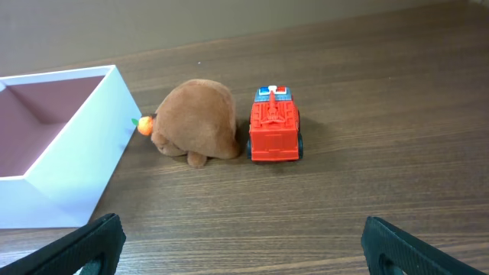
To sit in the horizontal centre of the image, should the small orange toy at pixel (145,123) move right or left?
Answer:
right
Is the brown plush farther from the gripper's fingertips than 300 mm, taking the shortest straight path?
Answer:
no
